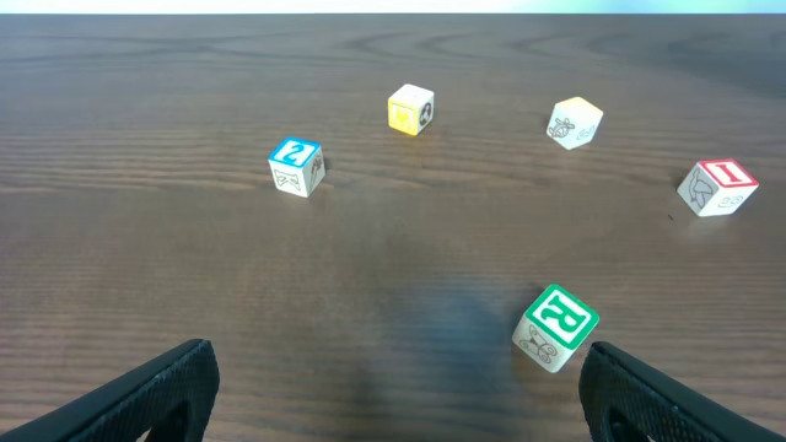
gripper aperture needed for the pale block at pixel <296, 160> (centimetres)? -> 4.3
